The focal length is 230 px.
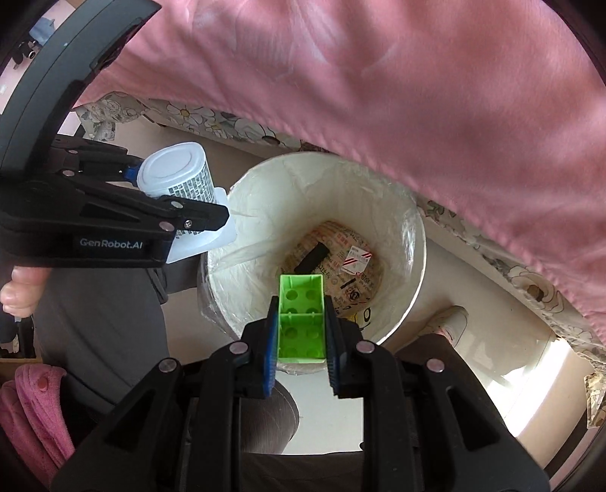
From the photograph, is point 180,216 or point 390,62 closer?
point 390,62

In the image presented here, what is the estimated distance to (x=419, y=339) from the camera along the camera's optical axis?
365 mm

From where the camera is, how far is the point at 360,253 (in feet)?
1.50

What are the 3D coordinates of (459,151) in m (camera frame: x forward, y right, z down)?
(0.084, 0.075, -0.046)

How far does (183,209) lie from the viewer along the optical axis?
0.11 m

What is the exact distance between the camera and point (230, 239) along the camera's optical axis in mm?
169

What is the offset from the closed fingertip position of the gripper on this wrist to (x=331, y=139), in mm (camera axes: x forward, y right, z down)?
(12, 19, -108)

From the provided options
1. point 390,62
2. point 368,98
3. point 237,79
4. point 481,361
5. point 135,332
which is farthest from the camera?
point 481,361

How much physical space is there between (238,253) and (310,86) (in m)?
0.26

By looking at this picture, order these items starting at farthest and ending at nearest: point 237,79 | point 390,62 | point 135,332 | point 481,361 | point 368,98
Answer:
point 481,361 → point 135,332 → point 237,79 → point 368,98 → point 390,62

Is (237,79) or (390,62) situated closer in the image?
(390,62)

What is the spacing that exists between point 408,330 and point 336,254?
9.57 inches

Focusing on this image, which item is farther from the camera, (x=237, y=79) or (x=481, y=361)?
(x=481, y=361)

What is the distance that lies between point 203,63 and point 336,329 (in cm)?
18.8

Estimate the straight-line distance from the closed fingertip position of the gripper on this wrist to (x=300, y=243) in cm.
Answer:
39.1

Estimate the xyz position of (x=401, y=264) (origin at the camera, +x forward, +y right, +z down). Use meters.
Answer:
(0.247, 0.114, 0.019)

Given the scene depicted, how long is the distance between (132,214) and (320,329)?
3.74 inches

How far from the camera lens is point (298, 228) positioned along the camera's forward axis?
47.3cm

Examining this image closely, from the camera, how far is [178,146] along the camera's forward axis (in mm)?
130

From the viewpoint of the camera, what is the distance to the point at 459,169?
3.66 inches

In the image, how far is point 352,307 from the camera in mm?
446

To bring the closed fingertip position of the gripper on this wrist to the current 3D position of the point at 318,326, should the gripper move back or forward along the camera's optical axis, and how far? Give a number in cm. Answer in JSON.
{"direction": "back", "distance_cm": 2.6}

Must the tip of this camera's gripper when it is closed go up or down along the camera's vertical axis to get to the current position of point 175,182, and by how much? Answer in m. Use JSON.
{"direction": "up", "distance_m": 0.073}

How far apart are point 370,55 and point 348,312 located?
41.6cm

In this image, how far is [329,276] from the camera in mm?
510

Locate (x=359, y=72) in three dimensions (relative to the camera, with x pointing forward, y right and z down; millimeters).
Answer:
(83, 27, -81)

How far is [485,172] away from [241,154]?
66.5 cm
